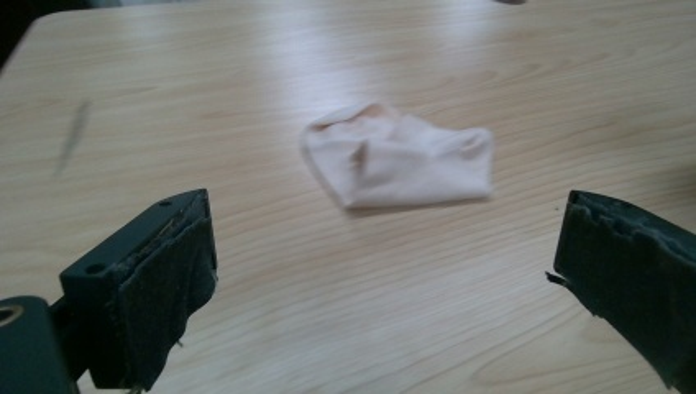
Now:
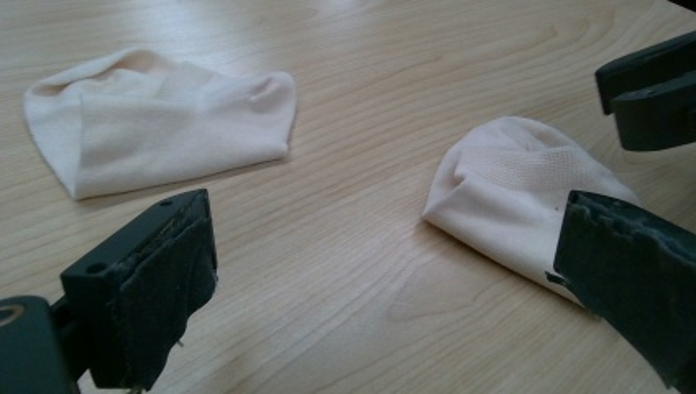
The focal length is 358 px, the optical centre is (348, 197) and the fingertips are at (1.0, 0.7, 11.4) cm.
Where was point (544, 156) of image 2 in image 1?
out of view
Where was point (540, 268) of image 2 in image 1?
out of view
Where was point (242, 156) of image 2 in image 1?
[457, 193]
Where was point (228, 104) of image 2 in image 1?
[448, 152]
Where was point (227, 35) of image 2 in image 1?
[424, 91]
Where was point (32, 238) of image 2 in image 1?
[324, 230]
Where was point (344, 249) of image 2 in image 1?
[540, 277]
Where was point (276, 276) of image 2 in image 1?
[491, 287]
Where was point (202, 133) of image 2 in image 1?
[432, 172]
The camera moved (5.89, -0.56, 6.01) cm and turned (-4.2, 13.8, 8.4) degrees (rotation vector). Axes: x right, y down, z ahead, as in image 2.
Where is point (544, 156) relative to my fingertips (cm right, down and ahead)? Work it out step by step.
In image 1: out of view, so can't triangulate
Depth by eye: about 15.2 cm
Right of the camera = (x - centre x) * depth / focal length = (544 - 348) * 15.2 / 358 = 8.3 cm
Down from the camera = (y - centre y) * depth / focal length = (156 - 197) * 15.2 / 358 = -1.7 cm
Offset = (right, down, depth) - fingertips = (8.3, -1.7, 15.2) - (1.0, 0.7, 11.4) = (7.3, -2.4, 3.8) cm
Between the fingers? no
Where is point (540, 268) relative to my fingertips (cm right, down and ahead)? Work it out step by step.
In image 1: out of view, so can't triangulate
Depth by eye: about 13.7 cm
Right of the camera = (x - centre x) * depth / focal length = (540 - 348) * 13.7 / 358 = 7.3 cm
Down from the camera = (y - centre y) * depth / focal length = (268 - 197) * 13.7 / 358 = 2.7 cm
Offset = (right, down, depth) - fingertips = (7.3, 2.7, 13.7) - (1.0, 0.7, 11.4) = (6.3, 2.0, 2.3) cm
Between the fingers? no
